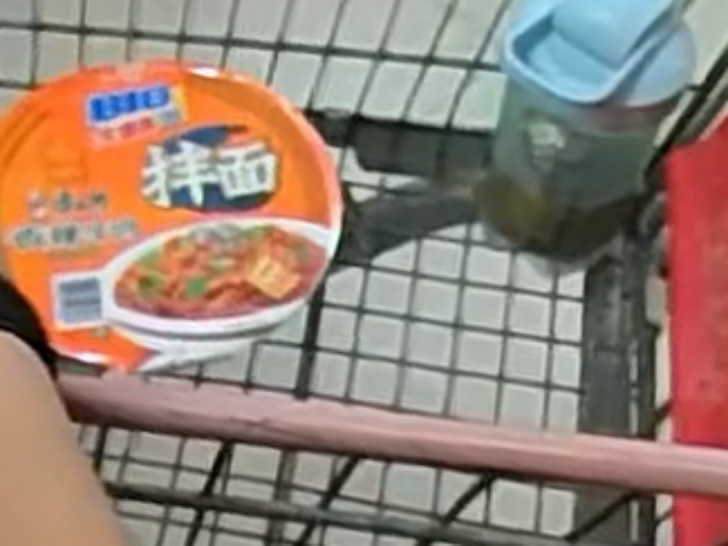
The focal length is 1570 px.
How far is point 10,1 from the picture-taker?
30.92 inches

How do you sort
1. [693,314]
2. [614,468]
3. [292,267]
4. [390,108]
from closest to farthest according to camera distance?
[614,468] < [693,314] < [292,267] < [390,108]

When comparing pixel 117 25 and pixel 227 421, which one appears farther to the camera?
pixel 117 25

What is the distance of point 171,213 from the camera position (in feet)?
2.50

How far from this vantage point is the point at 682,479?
33.9 cm

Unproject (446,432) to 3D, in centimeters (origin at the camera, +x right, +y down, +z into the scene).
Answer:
(1.8, 3.5, 34.8)

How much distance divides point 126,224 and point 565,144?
0.22 metres

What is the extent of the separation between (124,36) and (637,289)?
0.30 metres

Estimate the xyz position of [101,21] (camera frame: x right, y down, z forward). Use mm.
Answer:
(-134, -129, 791)

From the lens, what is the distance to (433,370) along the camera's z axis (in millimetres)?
805

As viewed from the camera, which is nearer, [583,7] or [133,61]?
[583,7]

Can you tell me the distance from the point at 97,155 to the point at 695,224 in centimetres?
29.2

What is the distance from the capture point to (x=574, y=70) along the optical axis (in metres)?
0.71

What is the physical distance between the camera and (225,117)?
2.574ft

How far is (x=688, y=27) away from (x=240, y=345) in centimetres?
26.1

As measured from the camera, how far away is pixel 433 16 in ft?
2.58

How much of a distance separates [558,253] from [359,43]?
0.15 meters

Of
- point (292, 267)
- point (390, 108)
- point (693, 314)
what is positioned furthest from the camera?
point (390, 108)

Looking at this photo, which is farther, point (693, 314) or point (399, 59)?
point (399, 59)

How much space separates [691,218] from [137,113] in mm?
277

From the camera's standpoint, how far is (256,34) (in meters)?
0.80

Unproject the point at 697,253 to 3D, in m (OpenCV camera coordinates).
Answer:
(0.145, -0.008, 0.687)

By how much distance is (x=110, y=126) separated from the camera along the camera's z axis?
2.562ft
